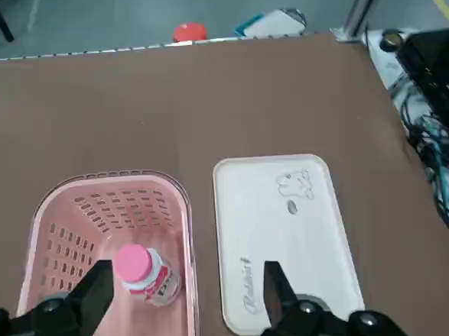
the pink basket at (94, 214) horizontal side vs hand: Left.
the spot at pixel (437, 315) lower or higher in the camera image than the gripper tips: Lower.
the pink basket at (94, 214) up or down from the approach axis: Down.
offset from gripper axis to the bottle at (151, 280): Left 5.5 centimetres, down 9.2 centimetres.
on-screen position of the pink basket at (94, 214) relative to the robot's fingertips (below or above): Above.
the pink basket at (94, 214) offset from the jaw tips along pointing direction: 29.4 centimetres.
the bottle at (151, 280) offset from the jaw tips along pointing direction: 16.2 centimetres.
